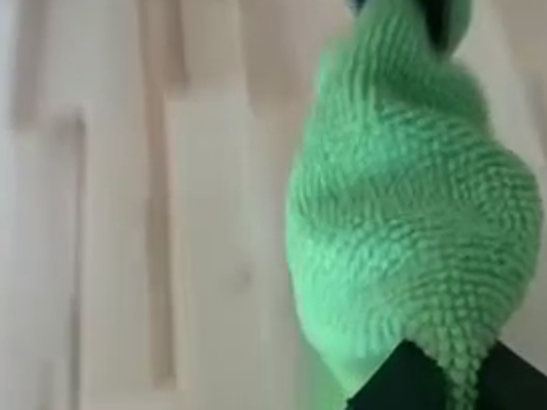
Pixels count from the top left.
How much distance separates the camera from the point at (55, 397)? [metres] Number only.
0.291
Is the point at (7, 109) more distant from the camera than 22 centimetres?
Yep.
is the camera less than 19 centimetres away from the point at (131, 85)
Nope.
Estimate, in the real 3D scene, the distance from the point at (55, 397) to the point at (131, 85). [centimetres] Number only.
16.5
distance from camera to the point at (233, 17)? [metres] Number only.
0.374
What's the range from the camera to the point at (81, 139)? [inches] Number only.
14.1
